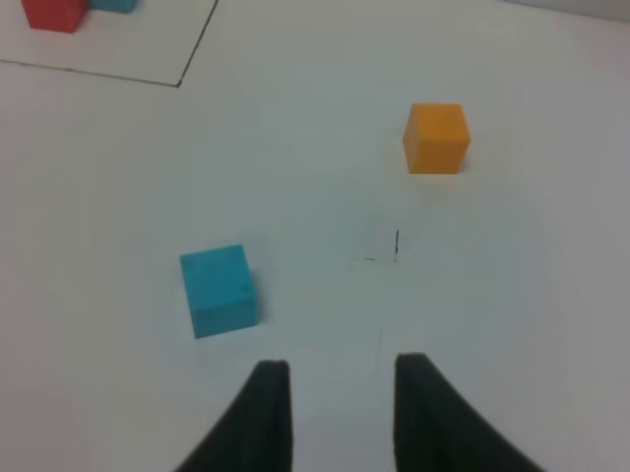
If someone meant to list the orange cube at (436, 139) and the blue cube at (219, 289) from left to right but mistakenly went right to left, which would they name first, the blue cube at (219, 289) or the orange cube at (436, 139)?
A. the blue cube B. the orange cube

B.

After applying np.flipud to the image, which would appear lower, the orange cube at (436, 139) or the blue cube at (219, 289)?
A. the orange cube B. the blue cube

A.

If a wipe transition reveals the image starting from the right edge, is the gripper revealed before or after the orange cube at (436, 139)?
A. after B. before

A.

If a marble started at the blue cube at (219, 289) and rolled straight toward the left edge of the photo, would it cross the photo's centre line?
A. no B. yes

A.

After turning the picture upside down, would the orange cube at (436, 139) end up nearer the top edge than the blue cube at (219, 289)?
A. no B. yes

A.

